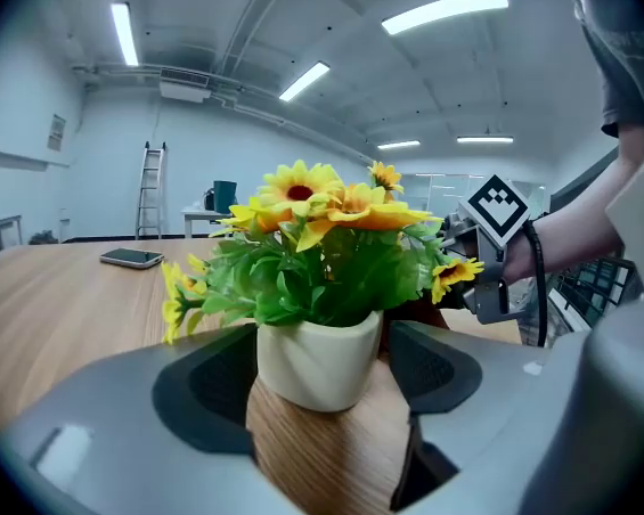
Operator: Estimate depth: pixel (x=426, y=148). Report lengths in metres.
Robot: 4.40 meters
Operator: Find the distance between pixel (x=202, y=147) and the camera. Report lengths in metres.
Robot: 2.73 meters
Operator: How far into the scene is pixel (x=189, y=130), counting from the camera? Report lengths in metres.
Robot: 2.44 meters
Operator: depth of pixel (x=449, y=137)
Report lengths in metres.
Robot: 3.80 meters
